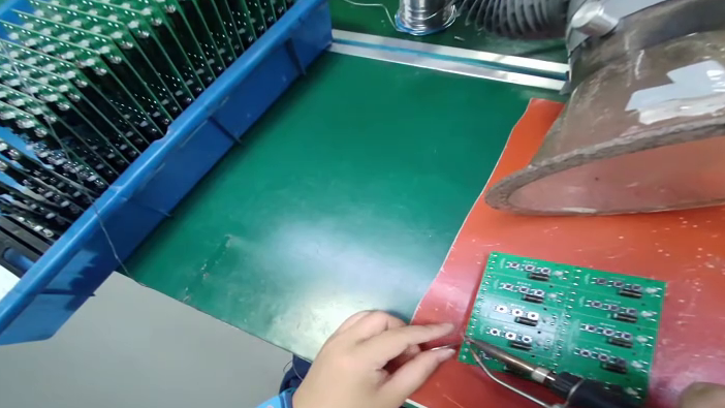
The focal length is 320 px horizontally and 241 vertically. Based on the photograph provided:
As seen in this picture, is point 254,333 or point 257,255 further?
point 257,255

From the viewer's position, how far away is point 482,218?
0.924 feet

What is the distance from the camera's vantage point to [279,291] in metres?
0.272

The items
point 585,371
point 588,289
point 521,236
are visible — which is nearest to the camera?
point 585,371

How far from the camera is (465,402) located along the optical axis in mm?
205

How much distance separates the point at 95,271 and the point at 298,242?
0.200 meters

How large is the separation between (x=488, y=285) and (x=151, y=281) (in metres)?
0.315

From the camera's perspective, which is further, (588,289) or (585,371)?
(588,289)

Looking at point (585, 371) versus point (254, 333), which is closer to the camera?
point (585, 371)

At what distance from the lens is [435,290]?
0.831 ft

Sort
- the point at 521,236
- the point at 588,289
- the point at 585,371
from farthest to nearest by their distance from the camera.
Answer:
the point at 521,236 → the point at 588,289 → the point at 585,371

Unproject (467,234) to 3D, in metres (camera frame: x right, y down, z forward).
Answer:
(0.090, 0.036, 0.276)

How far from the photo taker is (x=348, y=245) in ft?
0.937

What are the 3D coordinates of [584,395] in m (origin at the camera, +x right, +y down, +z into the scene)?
(0.122, 0.137, 0.153)

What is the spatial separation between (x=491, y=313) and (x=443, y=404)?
9.8 centimetres

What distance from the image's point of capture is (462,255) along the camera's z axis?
0.267m

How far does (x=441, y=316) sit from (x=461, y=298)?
25 mm

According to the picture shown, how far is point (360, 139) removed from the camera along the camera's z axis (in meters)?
0.349

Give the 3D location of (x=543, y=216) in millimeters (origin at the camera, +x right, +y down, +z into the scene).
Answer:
(152, 17, 276)

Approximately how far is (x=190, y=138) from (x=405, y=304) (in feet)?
0.901

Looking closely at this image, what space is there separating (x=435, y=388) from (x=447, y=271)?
0.120m

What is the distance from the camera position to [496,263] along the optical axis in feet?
0.818

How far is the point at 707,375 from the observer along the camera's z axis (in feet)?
0.651
